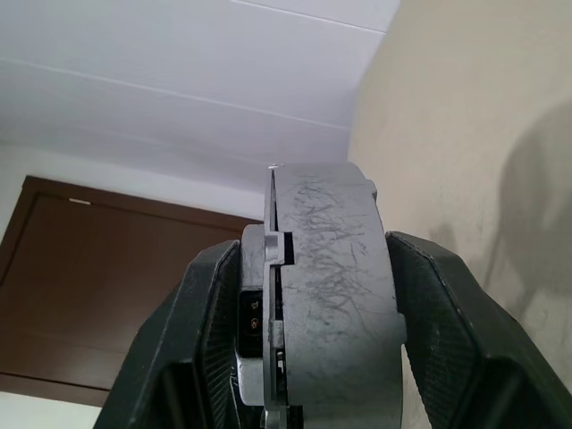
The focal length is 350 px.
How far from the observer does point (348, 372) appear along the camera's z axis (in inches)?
2.83

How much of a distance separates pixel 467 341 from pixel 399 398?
0.074 feet

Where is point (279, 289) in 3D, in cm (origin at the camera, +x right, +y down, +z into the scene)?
(0.0, 1.7, 8.2)

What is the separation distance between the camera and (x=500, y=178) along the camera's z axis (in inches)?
9.02

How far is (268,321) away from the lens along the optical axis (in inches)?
3.00

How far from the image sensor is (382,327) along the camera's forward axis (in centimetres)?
7.5

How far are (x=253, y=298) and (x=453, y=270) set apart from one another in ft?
0.150

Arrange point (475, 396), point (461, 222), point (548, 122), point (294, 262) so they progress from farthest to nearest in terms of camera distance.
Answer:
point (461, 222) > point (548, 122) > point (294, 262) > point (475, 396)

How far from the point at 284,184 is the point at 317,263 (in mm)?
28

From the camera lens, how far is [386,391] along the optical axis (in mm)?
73

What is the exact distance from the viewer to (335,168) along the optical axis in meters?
0.107

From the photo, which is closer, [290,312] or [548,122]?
[290,312]

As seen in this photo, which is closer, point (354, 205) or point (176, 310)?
point (176, 310)

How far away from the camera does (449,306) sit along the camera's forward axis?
0.219 ft

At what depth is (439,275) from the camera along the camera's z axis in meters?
0.073

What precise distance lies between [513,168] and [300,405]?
21.4 centimetres

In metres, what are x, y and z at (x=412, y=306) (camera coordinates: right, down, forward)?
(0.031, 0.021, 0.083)

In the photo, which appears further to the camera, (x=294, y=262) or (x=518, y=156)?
(x=518, y=156)

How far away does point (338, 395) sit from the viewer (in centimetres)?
7.2

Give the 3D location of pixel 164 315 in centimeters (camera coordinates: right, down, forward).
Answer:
(-2.2, 1.9, 6.7)

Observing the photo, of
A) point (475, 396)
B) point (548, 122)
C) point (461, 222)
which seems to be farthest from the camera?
point (461, 222)

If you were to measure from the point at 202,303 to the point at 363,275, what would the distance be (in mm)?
36
